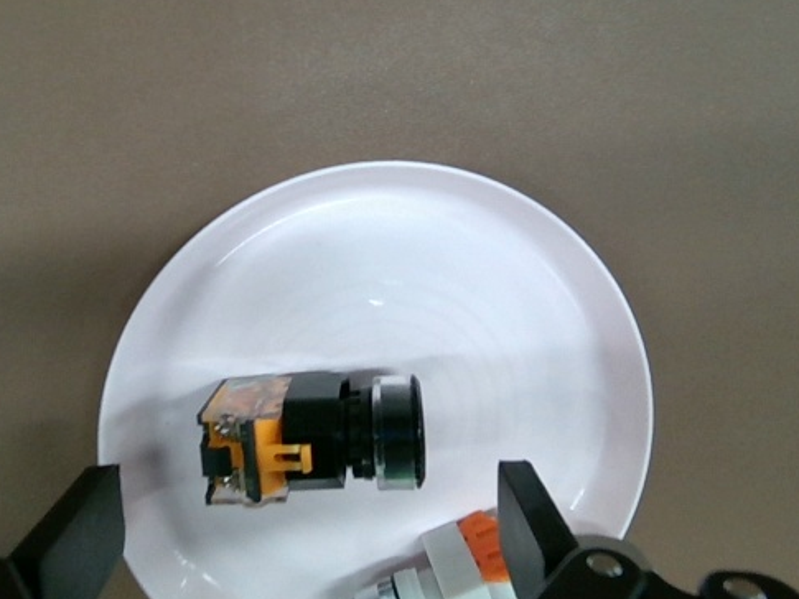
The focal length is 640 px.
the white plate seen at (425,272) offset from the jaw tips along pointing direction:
6.0 cm.
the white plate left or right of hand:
Right.
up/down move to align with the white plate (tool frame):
4.3 cm up.
